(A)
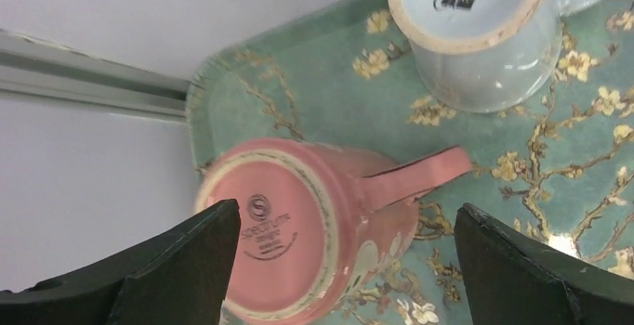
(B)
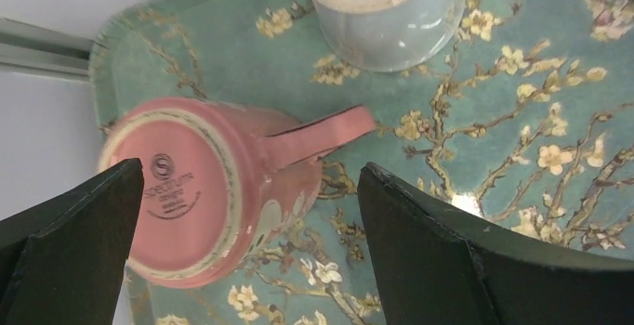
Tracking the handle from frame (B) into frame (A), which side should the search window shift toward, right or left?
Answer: Right
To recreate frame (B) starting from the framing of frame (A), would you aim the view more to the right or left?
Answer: Right
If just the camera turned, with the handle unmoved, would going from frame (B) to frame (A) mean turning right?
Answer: No
